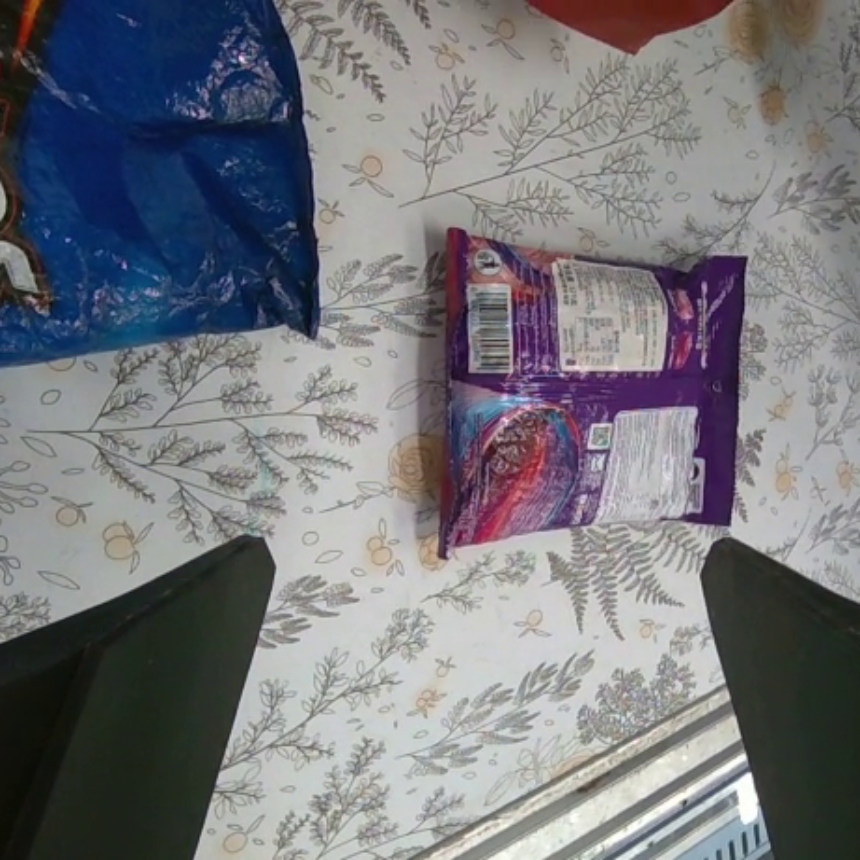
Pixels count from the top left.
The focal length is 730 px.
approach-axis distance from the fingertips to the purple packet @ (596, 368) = 14.9 centimetres
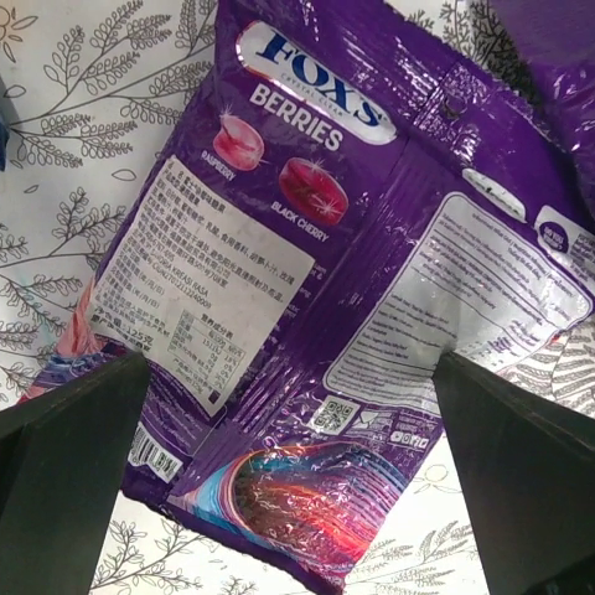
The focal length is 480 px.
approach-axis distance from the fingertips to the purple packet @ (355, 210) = 1.4 centimetres
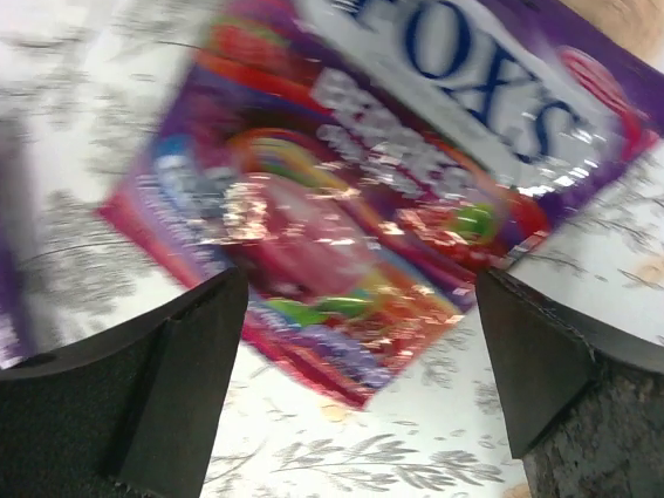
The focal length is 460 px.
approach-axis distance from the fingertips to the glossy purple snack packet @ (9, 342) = 0.5 centimetres
